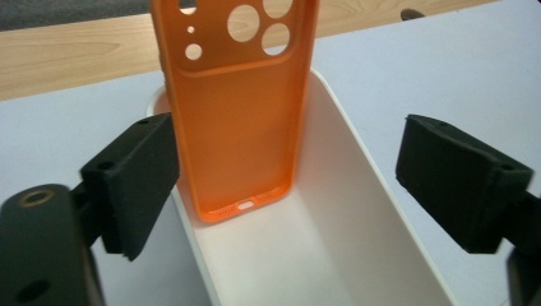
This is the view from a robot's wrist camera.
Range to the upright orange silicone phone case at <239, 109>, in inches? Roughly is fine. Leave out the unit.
6
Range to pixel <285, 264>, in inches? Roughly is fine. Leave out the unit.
8
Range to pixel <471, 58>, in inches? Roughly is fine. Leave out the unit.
14
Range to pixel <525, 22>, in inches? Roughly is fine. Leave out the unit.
17
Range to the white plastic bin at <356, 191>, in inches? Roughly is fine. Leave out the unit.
6
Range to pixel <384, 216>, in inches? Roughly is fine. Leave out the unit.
6
